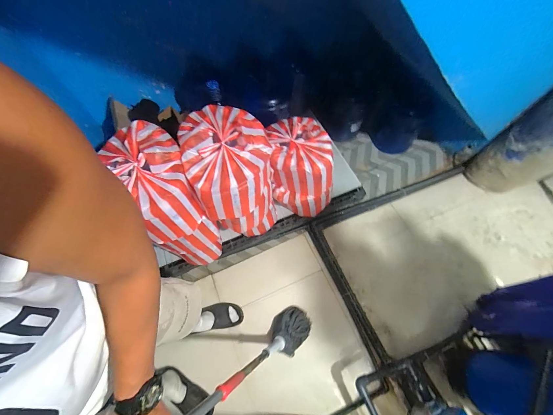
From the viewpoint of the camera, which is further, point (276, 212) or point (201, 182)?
point (276, 212)

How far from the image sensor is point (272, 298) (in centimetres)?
130.2

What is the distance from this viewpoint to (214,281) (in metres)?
1.335

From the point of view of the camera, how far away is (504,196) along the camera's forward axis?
53.03 inches

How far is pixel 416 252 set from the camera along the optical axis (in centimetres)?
134.1

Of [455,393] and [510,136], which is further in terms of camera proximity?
[510,136]

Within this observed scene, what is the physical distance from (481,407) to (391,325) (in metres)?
0.380

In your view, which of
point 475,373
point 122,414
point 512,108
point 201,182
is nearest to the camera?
point 122,414

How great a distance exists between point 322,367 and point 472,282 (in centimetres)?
89.3

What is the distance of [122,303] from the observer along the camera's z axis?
1.190 ft

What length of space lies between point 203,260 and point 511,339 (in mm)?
1293

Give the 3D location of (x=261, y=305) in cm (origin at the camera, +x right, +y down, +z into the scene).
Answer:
(-8.1, 51.9, 128.8)

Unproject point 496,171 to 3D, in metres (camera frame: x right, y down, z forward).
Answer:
(1.164, -0.189, 1.291)

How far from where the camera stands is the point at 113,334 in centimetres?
37.6

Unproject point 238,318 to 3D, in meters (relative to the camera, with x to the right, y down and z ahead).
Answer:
(-0.187, 0.552, 1.213)

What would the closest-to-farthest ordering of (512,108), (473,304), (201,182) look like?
(201,182) < (512,108) < (473,304)

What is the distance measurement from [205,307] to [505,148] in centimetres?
173.6

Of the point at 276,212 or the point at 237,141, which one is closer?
the point at 237,141

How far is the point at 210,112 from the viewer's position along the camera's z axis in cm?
83.9

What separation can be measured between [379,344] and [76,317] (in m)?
1.250

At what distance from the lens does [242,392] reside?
1137 millimetres

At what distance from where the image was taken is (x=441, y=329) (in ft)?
3.713

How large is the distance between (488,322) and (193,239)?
128.6 centimetres
